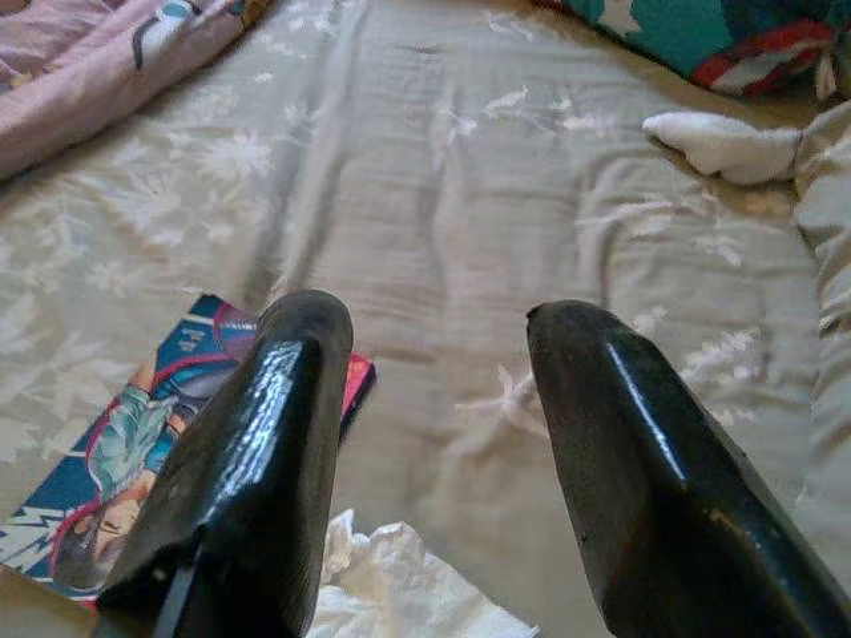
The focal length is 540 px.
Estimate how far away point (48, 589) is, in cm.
29.2
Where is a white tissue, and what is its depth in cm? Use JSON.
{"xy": [716, 142], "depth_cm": 54.2}
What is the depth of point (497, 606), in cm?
28.4
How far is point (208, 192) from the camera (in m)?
0.516
